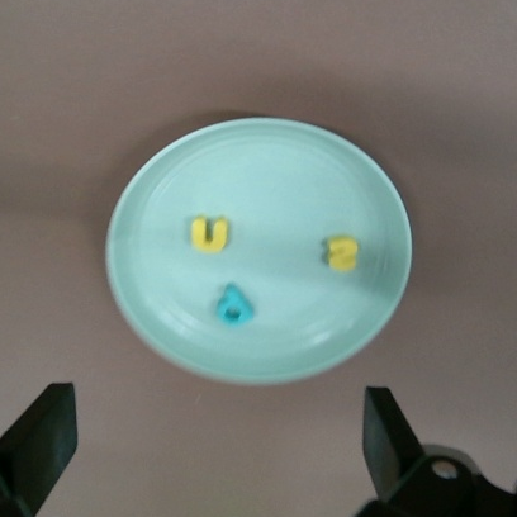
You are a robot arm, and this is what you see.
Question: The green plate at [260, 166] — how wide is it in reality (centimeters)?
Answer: 20.0 centimeters

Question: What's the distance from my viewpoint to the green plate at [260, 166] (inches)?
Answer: 12.4 inches

